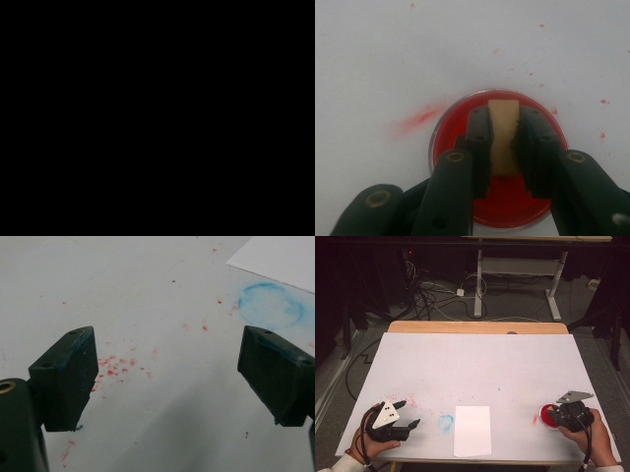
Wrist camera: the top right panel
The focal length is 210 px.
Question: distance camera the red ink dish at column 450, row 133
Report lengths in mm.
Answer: 121 mm.

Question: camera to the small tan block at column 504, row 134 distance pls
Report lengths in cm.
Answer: 9.8 cm.

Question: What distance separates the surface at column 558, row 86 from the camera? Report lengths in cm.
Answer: 15.1 cm.

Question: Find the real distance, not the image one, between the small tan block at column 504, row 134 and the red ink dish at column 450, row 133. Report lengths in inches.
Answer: 1.4 in.

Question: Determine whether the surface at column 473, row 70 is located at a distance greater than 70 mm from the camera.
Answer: Yes.

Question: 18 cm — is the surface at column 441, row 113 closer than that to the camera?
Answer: Yes.

